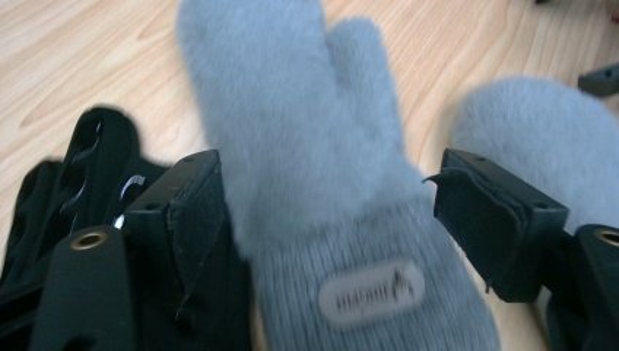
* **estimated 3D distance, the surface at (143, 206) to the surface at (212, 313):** 7 cm
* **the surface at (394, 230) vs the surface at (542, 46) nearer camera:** the surface at (394, 230)
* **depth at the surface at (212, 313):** 12 cm
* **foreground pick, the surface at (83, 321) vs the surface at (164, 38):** the surface at (83, 321)
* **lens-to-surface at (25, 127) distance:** 16 cm
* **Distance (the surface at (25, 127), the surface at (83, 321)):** 16 cm
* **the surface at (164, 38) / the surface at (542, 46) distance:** 24 cm
